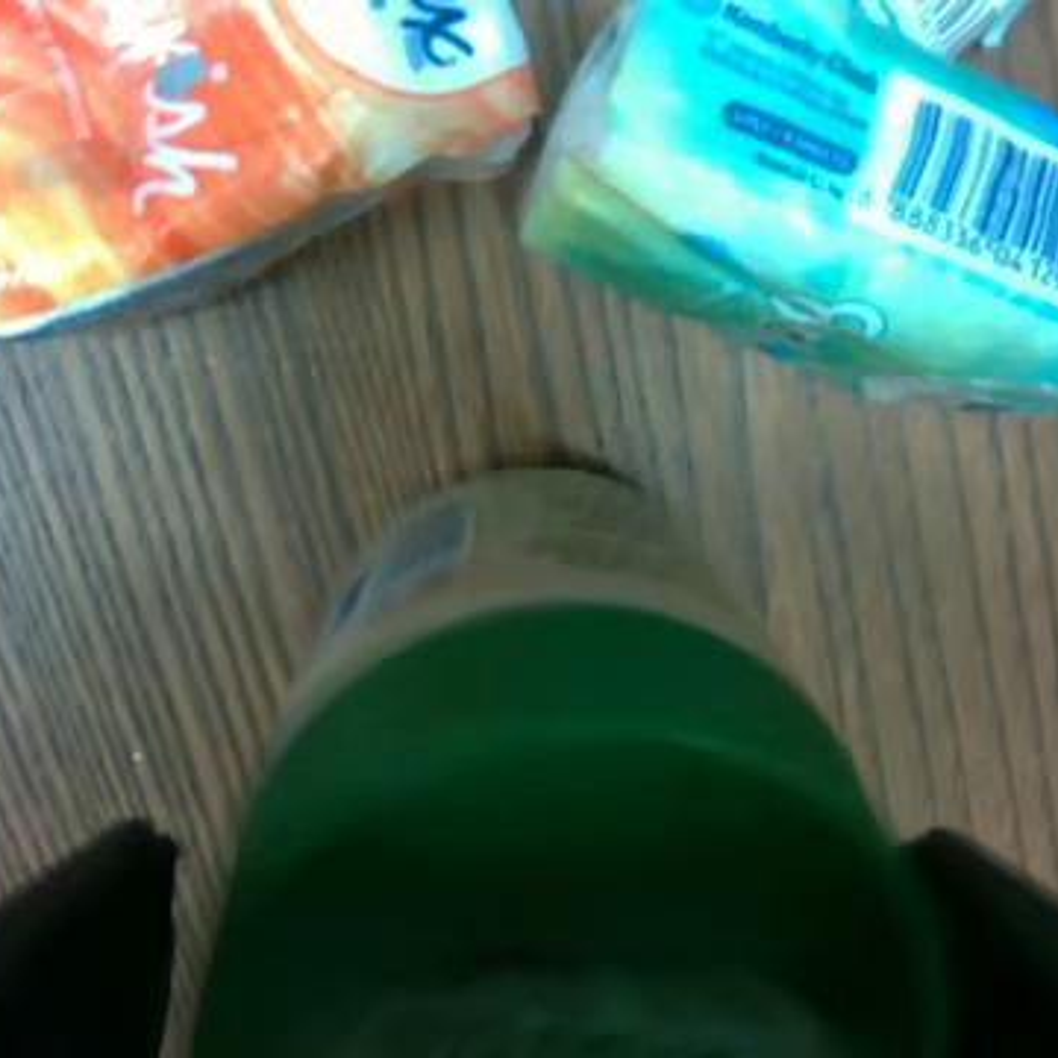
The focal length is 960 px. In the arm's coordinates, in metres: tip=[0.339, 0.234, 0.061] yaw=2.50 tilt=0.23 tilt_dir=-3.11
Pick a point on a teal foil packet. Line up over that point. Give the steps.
Teal foil packet: pixel (809, 186)
Spot straight below the gripper: (559, 875)
Offset right in the picture ≈ 0.028 m
Offset up in the picture ≈ 0.066 m
Picture right, in the arm's axes = (cos(yaw), sin(yaw)) = (cos(2.50), sin(2.50)) = (-0.801, 0.598)
Picture up, in the arm's axes = (-sin(yaw), cos(yaw)) = (-0.598, -0.801)
Move = offset right × picture right + offset up × picture up = 0.028 × (-0.801, 0.598) + 0.066 × (-0.598, -0.801) = (-0.062, -0.036) m
New position = tip + move = (0.339, 0.234) + (-0.062, -0.036) = (0.277, 0.198) m
Distance to move = √((-0.062)² + (-0.036)²) = 0.072 m
Lined up before moving (within 0.02 m)? 0.072 ≥ 0.02, so no
